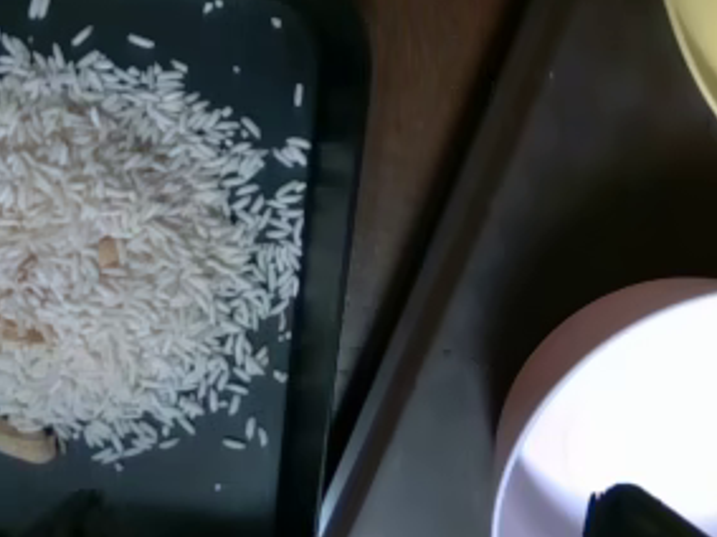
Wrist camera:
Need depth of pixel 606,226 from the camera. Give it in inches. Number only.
9
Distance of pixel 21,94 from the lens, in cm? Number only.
20
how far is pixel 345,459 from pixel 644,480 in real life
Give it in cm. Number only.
9
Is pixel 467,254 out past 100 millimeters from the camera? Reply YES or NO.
YES
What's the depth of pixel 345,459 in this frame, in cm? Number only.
24
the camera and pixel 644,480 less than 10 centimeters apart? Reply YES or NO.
NO
